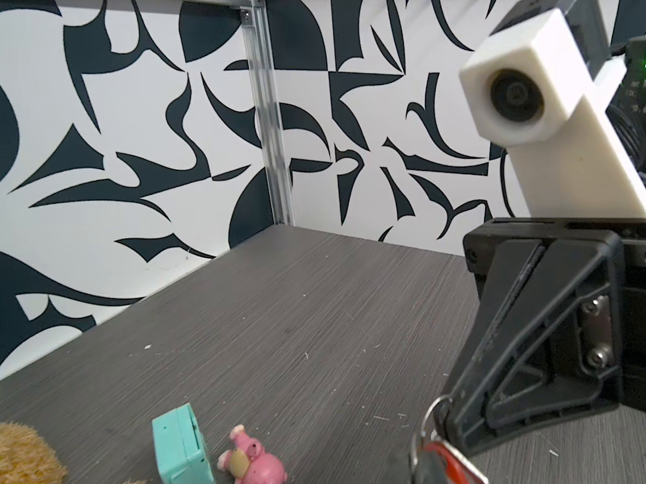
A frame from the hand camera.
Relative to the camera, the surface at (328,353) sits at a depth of 493 mm.
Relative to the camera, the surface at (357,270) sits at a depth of 673 mm.
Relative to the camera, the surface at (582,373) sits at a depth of 128 mm.
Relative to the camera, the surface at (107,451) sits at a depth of 417 mm.
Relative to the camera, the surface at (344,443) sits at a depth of 369 mm.
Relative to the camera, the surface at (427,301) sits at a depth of 559 mm.
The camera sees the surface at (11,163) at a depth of 569 mm.
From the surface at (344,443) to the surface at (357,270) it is 336 mm.
